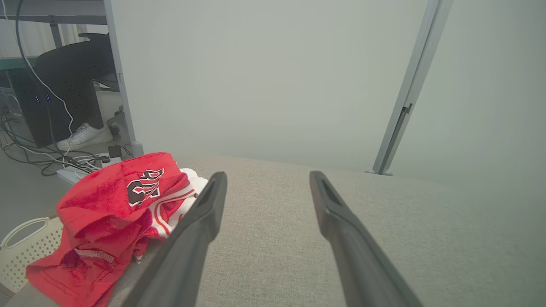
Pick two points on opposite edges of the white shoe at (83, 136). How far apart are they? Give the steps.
Actual size ~ 14.0 cm
Endpoints: (81, 125), (86, 146)
Size in the image = sqrt((86 - 81)**2 + (146 - 125)**2) = 22 px
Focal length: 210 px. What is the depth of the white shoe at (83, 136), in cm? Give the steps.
Distance = focal length * actual size / size in the image = 210 * 14.0 / 22 = 133.6 cm
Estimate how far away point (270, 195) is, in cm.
39.0
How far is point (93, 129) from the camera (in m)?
1.357
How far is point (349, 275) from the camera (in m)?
0.063
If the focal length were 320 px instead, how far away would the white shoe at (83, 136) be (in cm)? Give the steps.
Distance = focal length * actual size / size in the image = 320 * 14.0 / 22 = 203.6 cm
